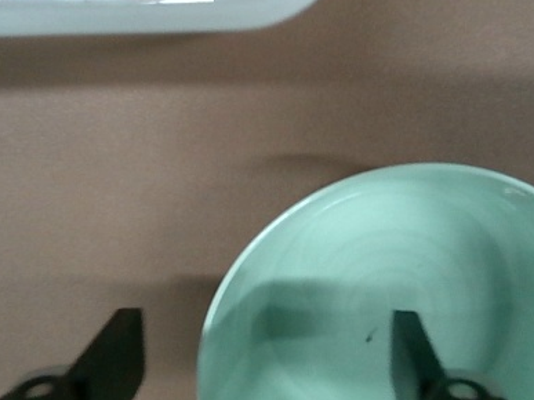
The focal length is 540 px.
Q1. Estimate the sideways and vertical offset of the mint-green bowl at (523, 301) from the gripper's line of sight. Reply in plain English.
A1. 85 mm to the right and 10 mm up, then it's aligned.

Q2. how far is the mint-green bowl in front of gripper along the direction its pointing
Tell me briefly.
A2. About 15 mm.

